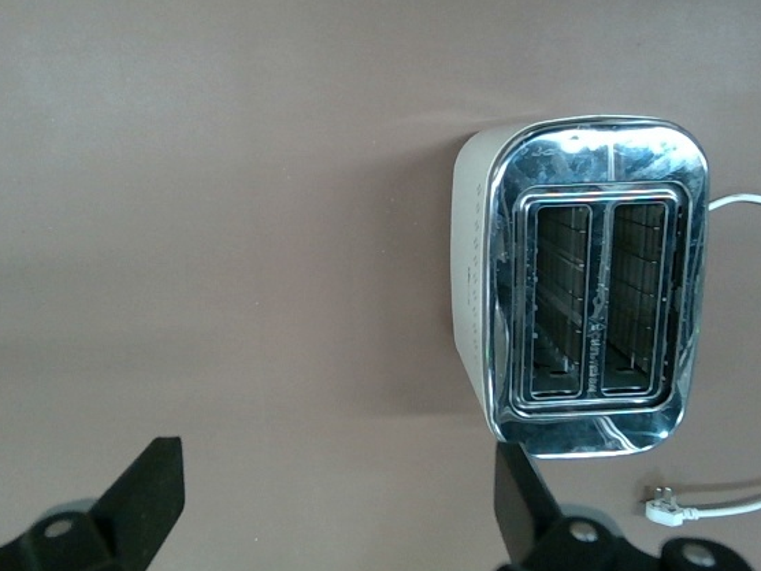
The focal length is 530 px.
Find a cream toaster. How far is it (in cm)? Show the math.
Pixel: (594, 284)
Edge pixels: (571, 457), (582, 119)
Size in pixels = √((582 − 571)² + (457 − 119)²) = 338 px
Real size ≈ 24.5 cm
Distance from the camera = focal length × real size / size in pixels = 530 × 24.5 / 338 = 38.4 cm
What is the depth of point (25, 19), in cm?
48.5
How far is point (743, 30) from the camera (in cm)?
50.1
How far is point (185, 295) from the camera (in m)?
0.55
